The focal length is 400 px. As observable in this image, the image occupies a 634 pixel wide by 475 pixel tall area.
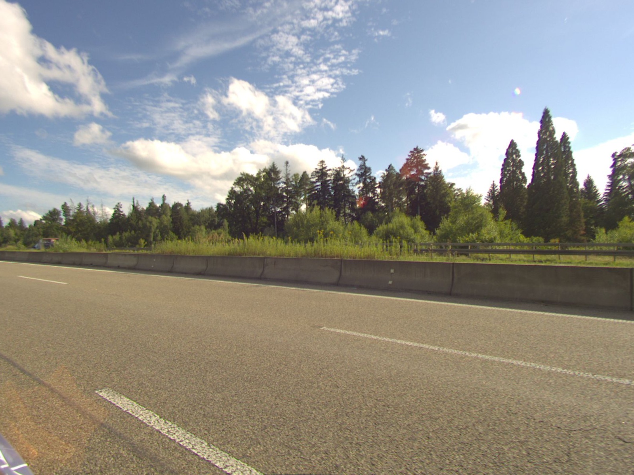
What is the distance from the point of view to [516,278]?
9294mm

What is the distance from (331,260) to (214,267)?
609 cm

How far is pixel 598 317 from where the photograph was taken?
7270 millimetres

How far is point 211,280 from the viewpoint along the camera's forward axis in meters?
14.8

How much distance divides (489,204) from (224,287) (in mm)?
33603

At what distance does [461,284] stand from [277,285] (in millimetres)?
5645

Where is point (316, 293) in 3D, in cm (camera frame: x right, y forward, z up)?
(-3, 1069, -148)

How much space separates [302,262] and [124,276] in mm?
9307

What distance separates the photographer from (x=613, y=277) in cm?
822

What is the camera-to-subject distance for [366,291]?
1120 cm

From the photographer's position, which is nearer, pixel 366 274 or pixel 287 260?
pixel 366 274

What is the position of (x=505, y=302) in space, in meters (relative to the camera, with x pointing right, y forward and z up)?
(4.18, 9.01, -1.40)

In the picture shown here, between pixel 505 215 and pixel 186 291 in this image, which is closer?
pixel 186 291

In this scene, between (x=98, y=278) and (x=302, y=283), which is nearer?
(x=302, y=283)

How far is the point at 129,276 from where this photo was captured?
17605 millimetres

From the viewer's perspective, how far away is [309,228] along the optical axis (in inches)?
1693

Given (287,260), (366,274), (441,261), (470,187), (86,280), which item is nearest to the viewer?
(441,261)

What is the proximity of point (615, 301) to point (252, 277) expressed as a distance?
419 inches

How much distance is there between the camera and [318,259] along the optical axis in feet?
42.6

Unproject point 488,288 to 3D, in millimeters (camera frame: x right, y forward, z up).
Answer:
(4084, 9604, -1187)

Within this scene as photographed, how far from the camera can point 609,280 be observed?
8.24 metres

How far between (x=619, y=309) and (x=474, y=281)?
2.79 m

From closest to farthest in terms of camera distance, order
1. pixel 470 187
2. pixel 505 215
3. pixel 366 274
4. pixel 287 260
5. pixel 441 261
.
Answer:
pixel 441 261
pixel 366 274
pixel 287 260
pixel 470 187
pixel 505 215
